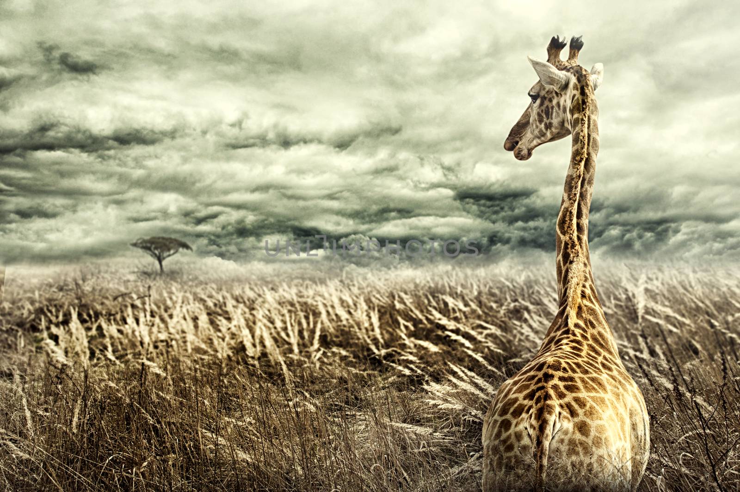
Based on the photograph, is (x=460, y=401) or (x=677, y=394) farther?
(x=460, y=401)

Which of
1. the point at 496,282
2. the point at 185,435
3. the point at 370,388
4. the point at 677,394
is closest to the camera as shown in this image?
the point at 677,394

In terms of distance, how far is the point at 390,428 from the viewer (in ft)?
13.1

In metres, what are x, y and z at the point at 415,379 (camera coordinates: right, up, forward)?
(0.54, -1.58, 5.88)

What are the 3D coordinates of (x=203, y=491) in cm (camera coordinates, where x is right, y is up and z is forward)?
(-117, -172, 348)

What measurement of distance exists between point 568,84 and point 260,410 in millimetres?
3879

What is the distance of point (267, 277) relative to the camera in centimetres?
1474

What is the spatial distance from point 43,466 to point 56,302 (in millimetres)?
7502

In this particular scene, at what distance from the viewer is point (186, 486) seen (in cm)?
349

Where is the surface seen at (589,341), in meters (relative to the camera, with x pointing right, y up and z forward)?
(1.38, -0.60, 3.12)

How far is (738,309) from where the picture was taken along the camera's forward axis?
27.8ft

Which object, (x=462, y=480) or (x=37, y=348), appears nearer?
(x=462, y=480)

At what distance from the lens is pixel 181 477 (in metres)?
3.68

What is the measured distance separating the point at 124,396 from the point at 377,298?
5.96m

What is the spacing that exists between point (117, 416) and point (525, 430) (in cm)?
366

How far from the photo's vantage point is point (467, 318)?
8172 mm

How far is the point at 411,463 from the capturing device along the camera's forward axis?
374 cm

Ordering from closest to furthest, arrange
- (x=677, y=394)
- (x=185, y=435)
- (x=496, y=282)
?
(x=677, y=394) → (x=185, y=435) → (x=496, y=282)

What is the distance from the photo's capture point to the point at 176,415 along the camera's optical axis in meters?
4.26

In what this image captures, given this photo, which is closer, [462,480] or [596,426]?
[596,426]

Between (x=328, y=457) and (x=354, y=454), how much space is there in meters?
0.25

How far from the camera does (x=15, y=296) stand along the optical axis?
11000mm

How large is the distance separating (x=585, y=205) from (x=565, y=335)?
1040mm
